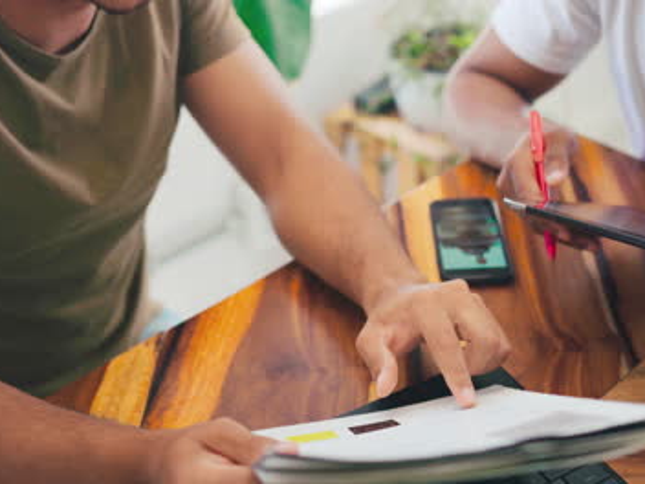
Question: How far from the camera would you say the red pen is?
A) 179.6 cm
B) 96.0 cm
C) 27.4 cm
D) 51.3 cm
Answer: B)

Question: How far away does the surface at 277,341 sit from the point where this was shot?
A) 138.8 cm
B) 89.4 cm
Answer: B)

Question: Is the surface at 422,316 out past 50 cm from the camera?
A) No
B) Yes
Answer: B)

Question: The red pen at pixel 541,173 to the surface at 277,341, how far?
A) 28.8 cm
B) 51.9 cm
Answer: A)

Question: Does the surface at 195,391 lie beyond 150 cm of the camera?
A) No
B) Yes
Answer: A)

